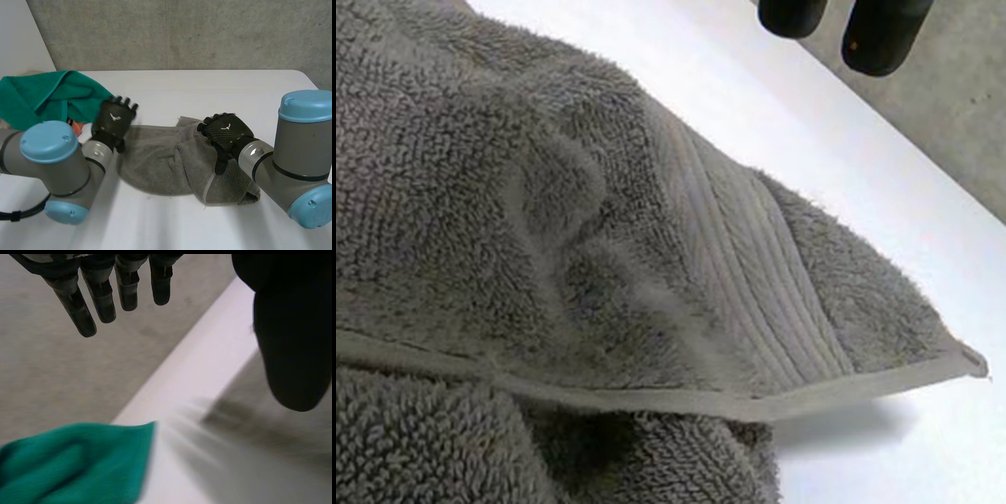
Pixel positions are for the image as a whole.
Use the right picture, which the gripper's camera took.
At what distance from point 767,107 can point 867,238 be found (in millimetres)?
123

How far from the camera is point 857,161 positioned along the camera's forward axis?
1.789 feet

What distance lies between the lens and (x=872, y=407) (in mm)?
324

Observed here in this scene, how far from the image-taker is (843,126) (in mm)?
588

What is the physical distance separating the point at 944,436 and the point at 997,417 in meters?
0.055

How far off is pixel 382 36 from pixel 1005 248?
52.1 cm

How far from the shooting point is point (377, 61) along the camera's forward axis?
7.68 inches

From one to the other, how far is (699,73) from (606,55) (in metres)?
0.084

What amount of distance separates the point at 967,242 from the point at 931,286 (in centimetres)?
12.1

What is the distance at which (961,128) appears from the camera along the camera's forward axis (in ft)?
2.156

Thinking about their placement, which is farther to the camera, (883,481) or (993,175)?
(993,175)

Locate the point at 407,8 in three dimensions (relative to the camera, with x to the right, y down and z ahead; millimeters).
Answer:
(-84, -78, 228)

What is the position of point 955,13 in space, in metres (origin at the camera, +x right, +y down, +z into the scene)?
(0.229, -0.193, 0.641)

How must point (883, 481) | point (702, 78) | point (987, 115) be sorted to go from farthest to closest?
point (987, 115) > point (702, 78) > point (883, 481)

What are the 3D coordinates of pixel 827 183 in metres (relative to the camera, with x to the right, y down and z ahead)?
(0.094, -0.042, 0.479)

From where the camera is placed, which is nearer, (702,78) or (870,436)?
(870,436)

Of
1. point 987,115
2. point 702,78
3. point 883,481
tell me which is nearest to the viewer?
point 883,481

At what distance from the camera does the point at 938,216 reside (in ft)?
1.848

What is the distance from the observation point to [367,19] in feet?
0.667

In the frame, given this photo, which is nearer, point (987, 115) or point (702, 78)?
point (702, 78)

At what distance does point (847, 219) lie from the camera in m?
0.452

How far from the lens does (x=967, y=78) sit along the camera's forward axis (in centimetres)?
64.7

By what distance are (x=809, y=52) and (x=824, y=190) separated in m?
0.285
